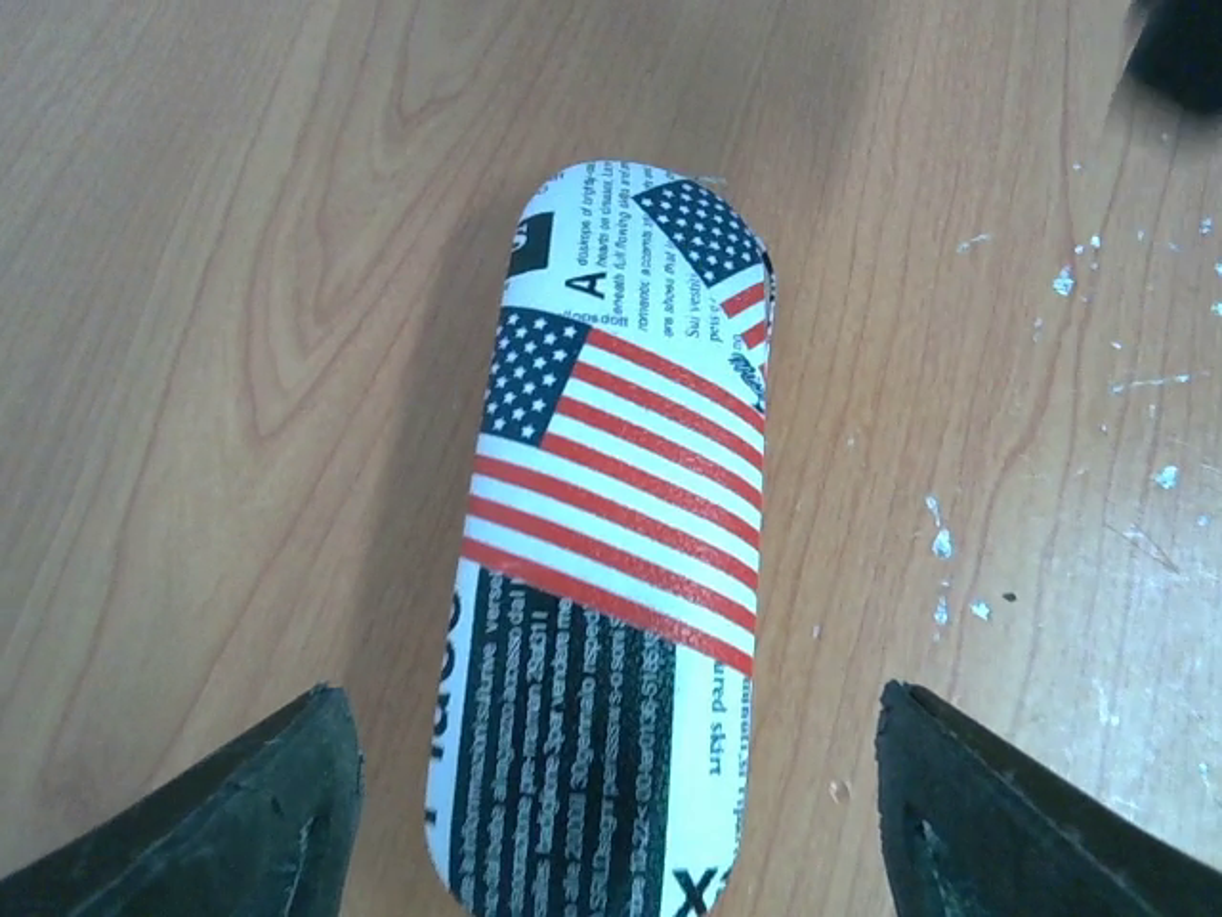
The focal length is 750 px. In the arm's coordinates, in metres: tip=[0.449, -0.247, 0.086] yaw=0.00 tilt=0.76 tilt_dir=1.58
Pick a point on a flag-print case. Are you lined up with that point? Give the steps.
Flag-print case: pixel (592, 726)
Where the gripper would land, going straight down: (617, 729)
Offset right in the image ≈ -0.005 m
Offset up in the image ≈ 0.001 m
Image right, in the arm's axes = (cos(yaw), sin(yaw)) = (cos(0.00), sin(0.00)) = (1.000, 0.000)
Image up, in the arm's axes = (-sin(yaw), cos(yaw)) = (0.000, 1.000)
Move = offset right × image right + offset up × image up = -0.005 × (1.000, 0.000) + 0.001 × (0.000, 1.000) = (-0.005, 0.001) m
Goal = tip + move = (0.449, -0.247) + (-0.005, 0.001) = (0.444, -0.246) m
Distance to move = √((-0.005)² + 0.001²) = 0.005 m
Lined up (within 0.02 m)? 0.005 < 0.02, so yes
